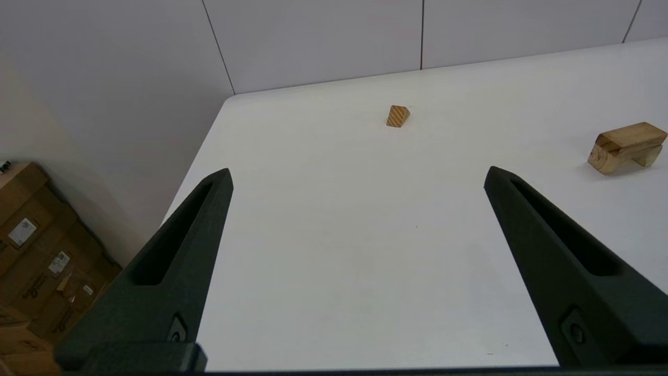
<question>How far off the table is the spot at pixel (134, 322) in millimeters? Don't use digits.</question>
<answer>two hundred thirty-three millimetres</answer>
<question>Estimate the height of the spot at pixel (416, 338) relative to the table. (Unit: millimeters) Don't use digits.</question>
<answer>zero millimetres</answer>
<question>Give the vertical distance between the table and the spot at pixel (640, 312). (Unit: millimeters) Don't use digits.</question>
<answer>two hundred twenty millimetres</answer>
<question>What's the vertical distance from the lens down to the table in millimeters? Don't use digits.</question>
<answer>two hundred eighty-nine millimetres</answer>
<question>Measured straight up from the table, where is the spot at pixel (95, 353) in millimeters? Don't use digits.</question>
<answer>two hundred thirty-five millimetres</answer>
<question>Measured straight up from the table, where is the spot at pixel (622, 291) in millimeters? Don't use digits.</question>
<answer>two hundred nineteen millimetres</answer>
